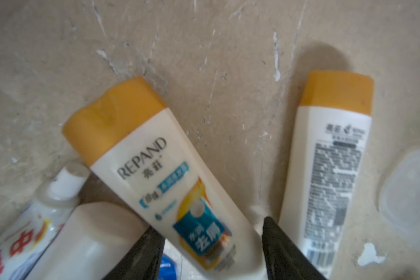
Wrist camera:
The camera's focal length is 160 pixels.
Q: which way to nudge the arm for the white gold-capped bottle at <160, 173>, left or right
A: left
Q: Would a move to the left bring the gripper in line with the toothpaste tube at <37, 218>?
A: yes
